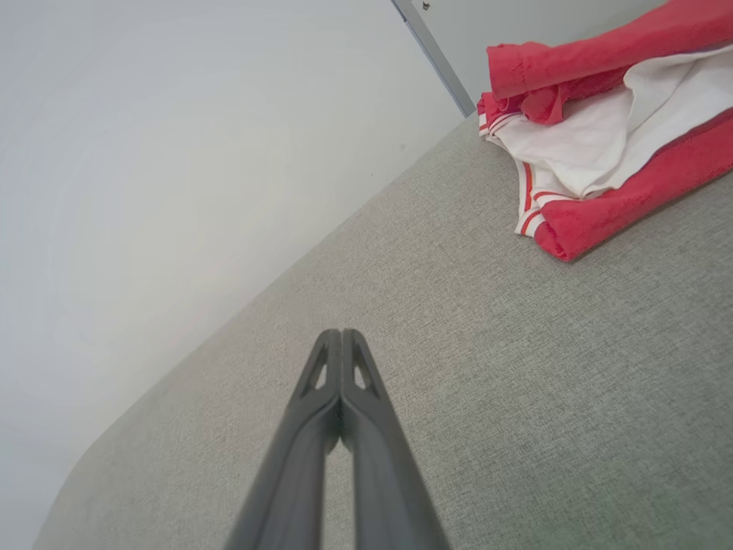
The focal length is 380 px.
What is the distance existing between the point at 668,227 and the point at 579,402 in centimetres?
9.9

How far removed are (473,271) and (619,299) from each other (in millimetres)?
83

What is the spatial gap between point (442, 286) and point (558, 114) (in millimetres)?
123

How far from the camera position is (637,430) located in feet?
0.476

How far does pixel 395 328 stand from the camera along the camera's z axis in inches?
10.05

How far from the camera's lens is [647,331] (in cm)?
16.5

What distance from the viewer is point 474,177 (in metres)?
0.321

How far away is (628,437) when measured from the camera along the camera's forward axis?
14.5cm

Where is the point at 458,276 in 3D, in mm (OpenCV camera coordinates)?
(60, 1, 252)

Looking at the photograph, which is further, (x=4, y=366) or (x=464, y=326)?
(x=4, y=366)

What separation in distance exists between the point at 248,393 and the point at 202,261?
433 mm

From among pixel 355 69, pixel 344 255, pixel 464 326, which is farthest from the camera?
pixel 355 69

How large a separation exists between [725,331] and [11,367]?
0.953 metres

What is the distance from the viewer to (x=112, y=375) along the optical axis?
2.434 feet

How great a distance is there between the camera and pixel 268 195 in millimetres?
649

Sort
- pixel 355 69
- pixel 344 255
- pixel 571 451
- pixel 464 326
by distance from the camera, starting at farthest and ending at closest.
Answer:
pixel 355 69 → pixel 344 255 → pixel 464 326 → pixel 571 451

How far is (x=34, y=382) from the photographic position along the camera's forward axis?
657 millimetres

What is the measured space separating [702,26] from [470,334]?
7.14 inches

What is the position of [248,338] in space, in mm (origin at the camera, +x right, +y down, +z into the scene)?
(-126, 67, 391)

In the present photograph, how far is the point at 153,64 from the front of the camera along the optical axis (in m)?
0.530

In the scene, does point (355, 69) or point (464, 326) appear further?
point (355, 69)

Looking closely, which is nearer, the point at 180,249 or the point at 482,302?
the point at 482,302

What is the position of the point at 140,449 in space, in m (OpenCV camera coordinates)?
(-0.257, 0.197, 0.392)
